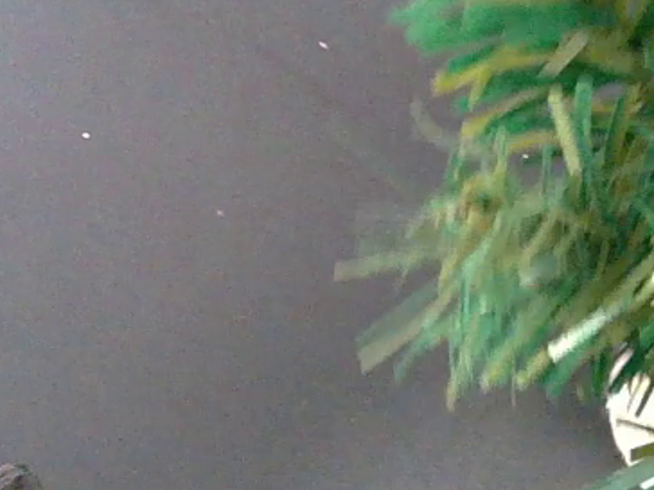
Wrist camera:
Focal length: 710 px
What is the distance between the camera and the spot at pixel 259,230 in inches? Around 10.8 in.
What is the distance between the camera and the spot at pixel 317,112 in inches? Around 11.4 in.
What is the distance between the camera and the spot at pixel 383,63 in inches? Around 11.6 in.
